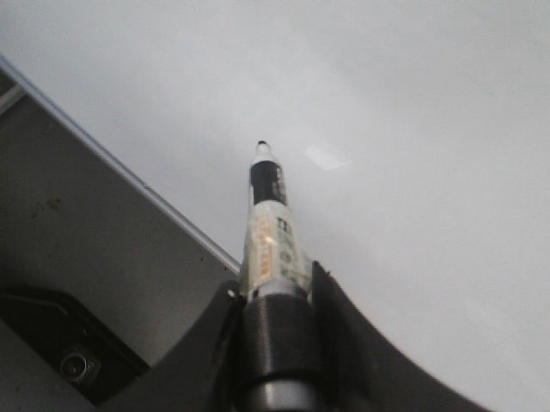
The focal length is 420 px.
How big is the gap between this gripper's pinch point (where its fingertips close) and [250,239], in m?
0.022

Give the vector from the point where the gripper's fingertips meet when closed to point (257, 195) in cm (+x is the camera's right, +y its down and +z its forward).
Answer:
(-0.8, -3.2, 3.1)

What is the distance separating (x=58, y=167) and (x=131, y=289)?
388mm

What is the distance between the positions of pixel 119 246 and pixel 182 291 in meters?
0.204

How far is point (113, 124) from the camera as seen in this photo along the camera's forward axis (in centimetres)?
44.8

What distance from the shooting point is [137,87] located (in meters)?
0.404

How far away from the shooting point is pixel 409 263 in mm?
348

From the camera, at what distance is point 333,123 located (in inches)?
12.48

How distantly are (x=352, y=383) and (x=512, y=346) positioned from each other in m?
0.340

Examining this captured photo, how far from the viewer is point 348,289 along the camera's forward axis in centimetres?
40.1

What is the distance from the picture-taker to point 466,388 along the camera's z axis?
39.2 cm

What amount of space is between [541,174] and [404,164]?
8.4cm

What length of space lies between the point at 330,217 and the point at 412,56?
147 millimetres

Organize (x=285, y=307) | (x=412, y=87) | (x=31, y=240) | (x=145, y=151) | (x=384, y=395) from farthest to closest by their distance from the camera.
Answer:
1. (x=31, y=240)
2. (x=145, y=151)
3. (x=412, y=87)
4. (x=285, y=307)
5. (x=384, y=395)

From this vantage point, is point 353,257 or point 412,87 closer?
point 412,87

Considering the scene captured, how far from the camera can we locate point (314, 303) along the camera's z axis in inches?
3.83

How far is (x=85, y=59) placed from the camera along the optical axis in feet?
1.379

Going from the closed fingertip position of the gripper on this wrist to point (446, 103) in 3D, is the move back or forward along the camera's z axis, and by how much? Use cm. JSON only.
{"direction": "forward", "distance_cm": 15.9}

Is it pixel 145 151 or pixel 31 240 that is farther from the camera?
pixel 31 240

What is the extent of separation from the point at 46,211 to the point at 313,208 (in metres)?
0.979

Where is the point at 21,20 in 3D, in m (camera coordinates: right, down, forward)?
(-0.257, -0.181, 0.438)

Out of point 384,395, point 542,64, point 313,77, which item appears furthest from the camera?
point 313,77

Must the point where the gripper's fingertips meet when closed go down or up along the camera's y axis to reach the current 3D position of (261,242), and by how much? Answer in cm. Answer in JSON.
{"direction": "up", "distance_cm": 1.9}

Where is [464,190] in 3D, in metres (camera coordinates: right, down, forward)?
(0.133, -0.004, 0.295)

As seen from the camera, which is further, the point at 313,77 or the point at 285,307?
the point at 313,77

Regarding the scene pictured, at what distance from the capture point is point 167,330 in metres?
1.081

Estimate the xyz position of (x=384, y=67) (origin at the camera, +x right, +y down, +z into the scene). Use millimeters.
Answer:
(75, -86, 283)
